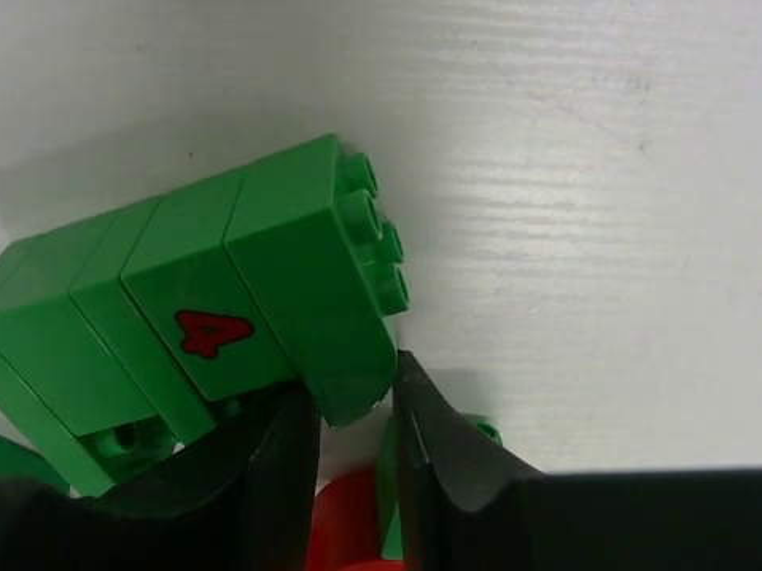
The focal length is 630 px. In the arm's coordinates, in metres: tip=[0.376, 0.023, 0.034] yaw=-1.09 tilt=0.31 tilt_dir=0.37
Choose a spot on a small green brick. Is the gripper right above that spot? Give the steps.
Small green brick: pixel (31, 320)
Spot straight below the gripper: (356, 365)
Error right in the picture ≈ -0.056 m
Error up in the picture ≈ 0.033 m
Picture right, in the arm's axes = (cos(yaw), sin(yaw)) = (cos(-1.09), sin(-1.09)) = (0.462, -0.887)
Picture up, in the arm's axes = (-sin(yaw), cos(yaw)) = (0.887, 0.462)
Move = error right × picture right + error up × picture up = -0.056 × (0.462, -0.887) + 0.033 × (0.887, 0.462) = (0.003, 0.065) m
Goal = tip + move = (0.376, 0.023) + (0.003, 0.065) = (0.379, 0.088) m
Distance to move = √(0.003² + 0.065²) = 0.065 m
Lined up (within 0.02 m)? 0.065 ≥ 0.02, so no
